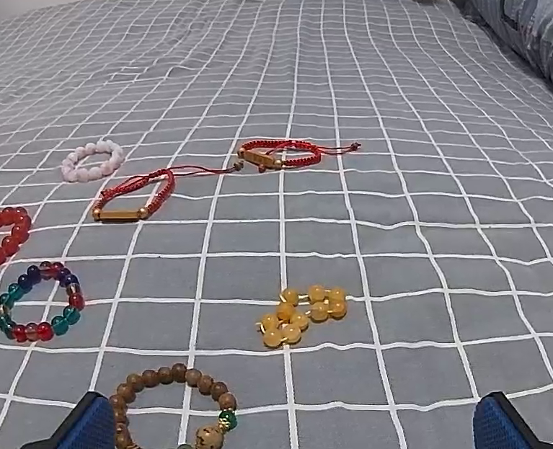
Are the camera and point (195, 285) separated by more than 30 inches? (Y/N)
N
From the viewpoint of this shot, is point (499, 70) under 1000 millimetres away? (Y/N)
Y
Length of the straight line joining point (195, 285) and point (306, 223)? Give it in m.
0.092
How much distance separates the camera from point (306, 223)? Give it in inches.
12.2
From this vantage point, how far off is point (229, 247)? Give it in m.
0.287
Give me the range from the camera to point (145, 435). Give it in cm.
17.9
